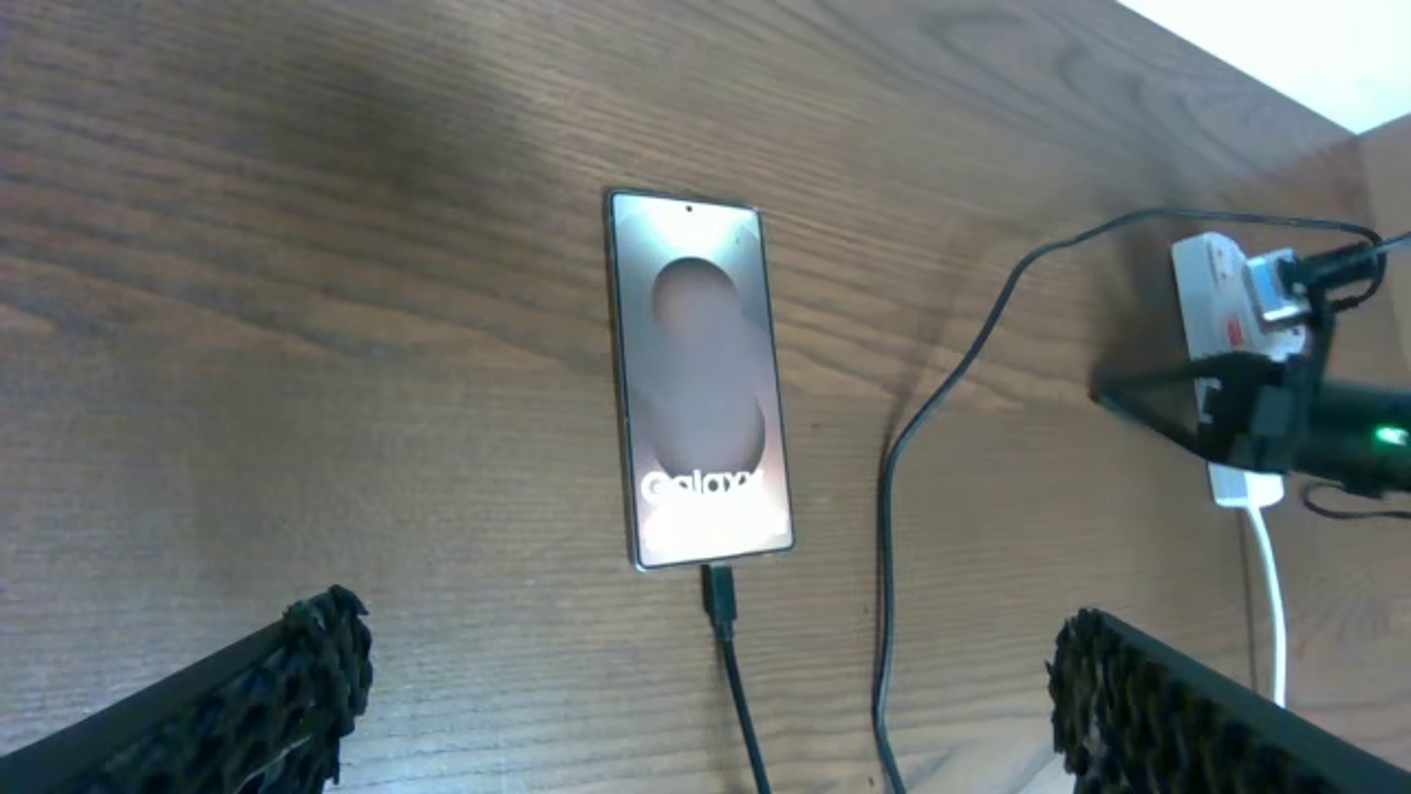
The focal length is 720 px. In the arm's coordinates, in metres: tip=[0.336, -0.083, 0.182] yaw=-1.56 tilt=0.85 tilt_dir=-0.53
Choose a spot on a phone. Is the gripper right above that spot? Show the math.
Phone: at (693, 320)
Going straight down, the gripper lands at: (439, 601)
Offset right in the picture ≈ 0.096 m
Offset up in the picture ≈ 0.121 m
Picture right, in the arm's axes = (cos(yaw), sin(yaw)) = (cos(-1.56), sin(-1.56)) = (0.011, -1.000)
Picture up, in the arm's axes = (-sin(yaw), cos(yaw)) = (1.000, 0.011)
Move = offset right × picture right + offset up × picture up = 0.096 × (0.011, -1.000) + 0.121 × (1.000, 0.011) = (0.122, -0.095) m
Target = tip + move = (0.336, -0.083) + (0.122, -0.095) = (0.458, -0.178) m
Distance to move = √(0.122² + (-0.095)²) = 0.155 m
Lined up (within 0.02 m)? 0.155 ≥ 0.02, so no
